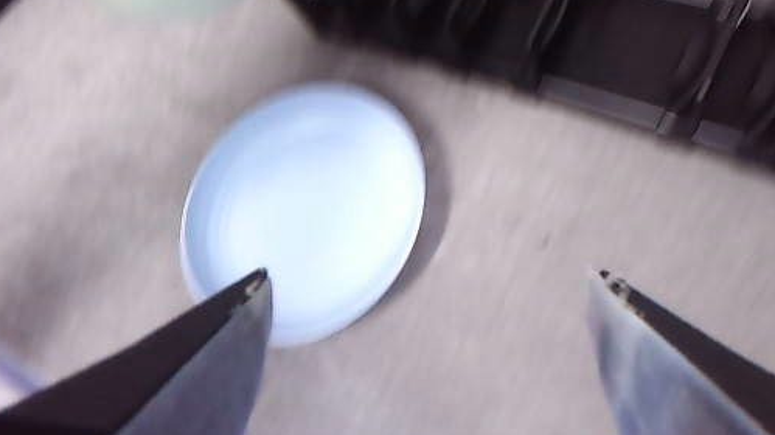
Question: Suppose you trimmed away the right half of the picture. Would most of the rack at [586, 33] remain?
a: no
b: yes
Answer: a: no

Question: Sorting the image centre and the rack at [586, 33] by x ascending, which comes first, the object or the centre?
a: the centre
b: the object
Answer: a: the centre

